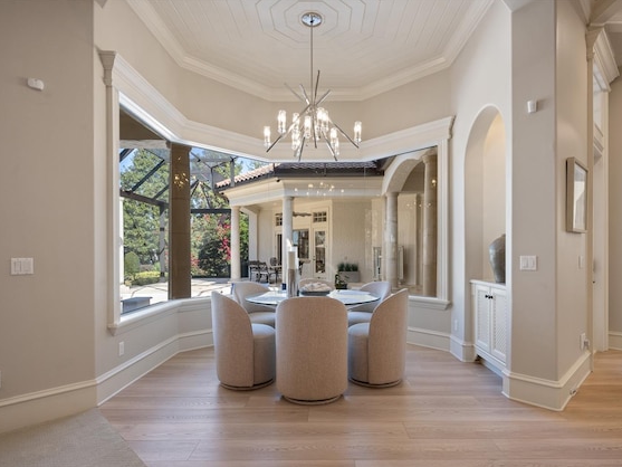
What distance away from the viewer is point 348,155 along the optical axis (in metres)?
5.43

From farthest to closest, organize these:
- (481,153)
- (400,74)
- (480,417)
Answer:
1. (400,74)
2. (481,153)
3. (480,417)

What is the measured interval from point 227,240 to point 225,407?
2754 millimetres

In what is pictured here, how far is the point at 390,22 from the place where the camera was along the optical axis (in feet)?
12.4

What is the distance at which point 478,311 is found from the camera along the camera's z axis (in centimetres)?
389

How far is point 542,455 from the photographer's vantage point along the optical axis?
7.39 ft

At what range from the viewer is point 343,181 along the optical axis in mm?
5914

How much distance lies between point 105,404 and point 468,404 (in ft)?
9.35

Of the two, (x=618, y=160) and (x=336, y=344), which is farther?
(x=618, y=160)

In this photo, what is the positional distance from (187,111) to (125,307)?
2.41 m

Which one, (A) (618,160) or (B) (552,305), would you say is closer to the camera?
(B) (552,305)

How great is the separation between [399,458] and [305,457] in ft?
1.81

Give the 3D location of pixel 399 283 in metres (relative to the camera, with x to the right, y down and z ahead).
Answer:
(1.26, 0.71, 5.41)

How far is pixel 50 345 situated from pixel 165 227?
6.50ft

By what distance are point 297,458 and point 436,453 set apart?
84 cm

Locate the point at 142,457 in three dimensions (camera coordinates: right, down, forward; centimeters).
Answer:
(-100, 133, 223)

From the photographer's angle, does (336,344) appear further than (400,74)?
No

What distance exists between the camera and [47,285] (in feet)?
8.92

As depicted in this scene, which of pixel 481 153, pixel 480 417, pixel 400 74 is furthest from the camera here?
pixel 400 74

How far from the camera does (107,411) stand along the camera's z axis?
2840mm

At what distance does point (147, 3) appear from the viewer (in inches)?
136

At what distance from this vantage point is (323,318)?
293 cm

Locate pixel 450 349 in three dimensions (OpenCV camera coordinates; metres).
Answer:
(1.63, 1.35, 4.40)
